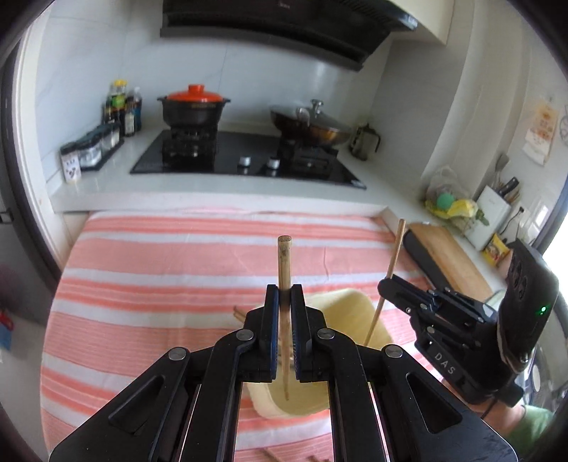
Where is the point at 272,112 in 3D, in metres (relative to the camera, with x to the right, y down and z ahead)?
(-0.032, -0.428, 0.679)

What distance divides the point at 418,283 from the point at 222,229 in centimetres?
52.2

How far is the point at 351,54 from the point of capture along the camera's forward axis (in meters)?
0.689

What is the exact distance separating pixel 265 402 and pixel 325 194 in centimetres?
54.0

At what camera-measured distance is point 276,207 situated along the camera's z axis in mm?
562

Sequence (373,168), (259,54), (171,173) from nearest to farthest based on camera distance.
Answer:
(171,173) < (259,54) < (373,168)

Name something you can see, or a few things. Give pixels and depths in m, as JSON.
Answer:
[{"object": "pink-striped cloth", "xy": [160, 270], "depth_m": 0.357}, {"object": "cream utensil holder", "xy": [350, 313], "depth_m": 0.279}]

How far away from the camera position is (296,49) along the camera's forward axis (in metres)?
0.667

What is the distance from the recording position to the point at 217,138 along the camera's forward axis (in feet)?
2.545

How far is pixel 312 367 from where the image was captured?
6.6cm

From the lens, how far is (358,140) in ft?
3.306

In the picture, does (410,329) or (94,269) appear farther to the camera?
(410,329)

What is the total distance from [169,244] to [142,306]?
0.150 m

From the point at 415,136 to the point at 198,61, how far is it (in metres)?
0.982

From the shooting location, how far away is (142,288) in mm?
318

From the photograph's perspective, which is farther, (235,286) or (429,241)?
(429,241)

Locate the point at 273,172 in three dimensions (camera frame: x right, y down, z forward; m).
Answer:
(-0.024, -0.184, 0.629)

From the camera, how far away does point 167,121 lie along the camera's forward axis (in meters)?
0.568
